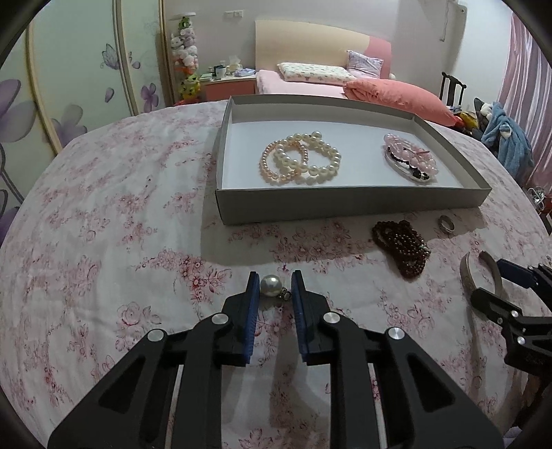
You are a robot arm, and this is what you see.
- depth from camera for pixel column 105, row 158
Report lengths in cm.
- I'd say 22.7 cm.
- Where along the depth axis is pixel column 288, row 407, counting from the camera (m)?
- Maybe 0.082 m.
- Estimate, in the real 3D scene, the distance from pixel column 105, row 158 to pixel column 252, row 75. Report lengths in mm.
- The distance is about 1872 mm.
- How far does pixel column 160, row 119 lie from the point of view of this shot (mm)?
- I'd say 298 mm.
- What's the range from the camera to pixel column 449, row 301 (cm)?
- About 11.8 cm from the camera.
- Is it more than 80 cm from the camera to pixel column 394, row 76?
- Yes
